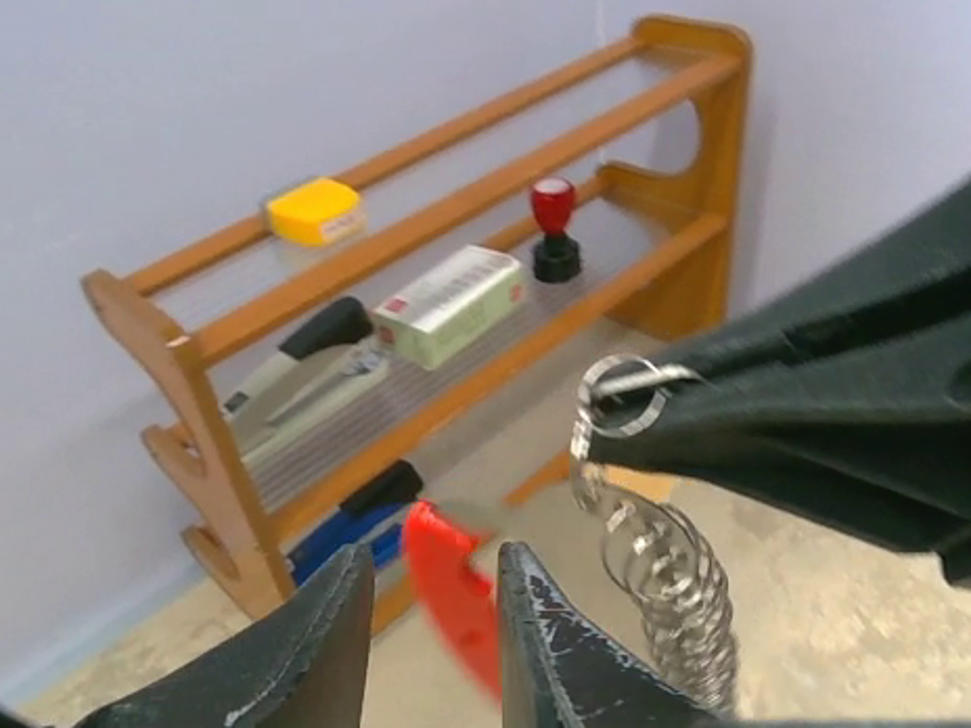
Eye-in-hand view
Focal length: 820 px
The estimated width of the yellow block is 5.3 centimeters.
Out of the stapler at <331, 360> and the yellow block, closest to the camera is the yellow block.
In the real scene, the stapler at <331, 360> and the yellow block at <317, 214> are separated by 12.8 centimeters, point to point.
